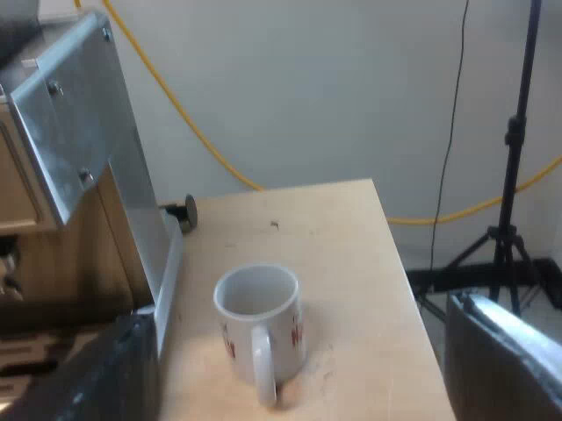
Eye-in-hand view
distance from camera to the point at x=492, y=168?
57.2 inches
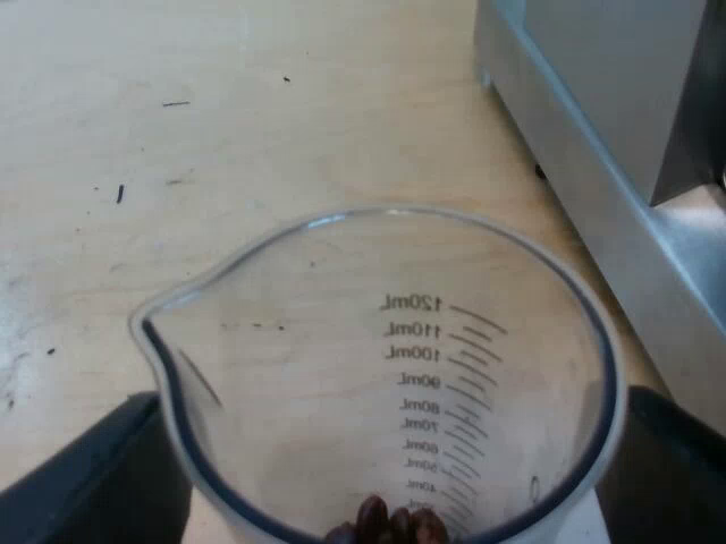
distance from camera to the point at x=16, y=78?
14.1 inches
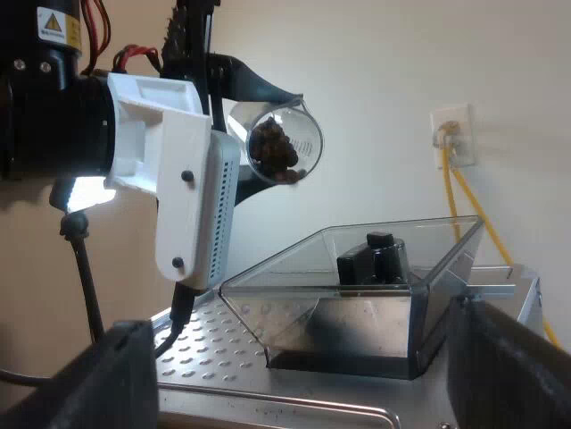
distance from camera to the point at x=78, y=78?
11.8 inches
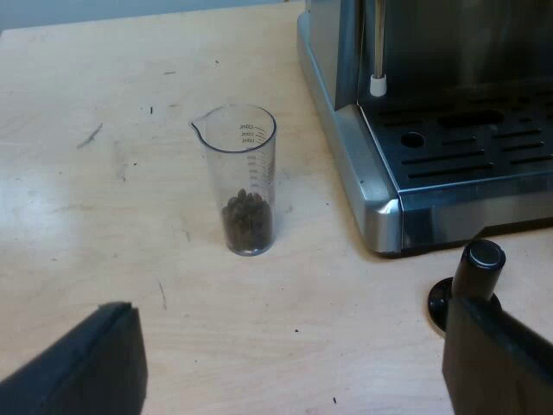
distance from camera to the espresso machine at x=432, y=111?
17.4 inches
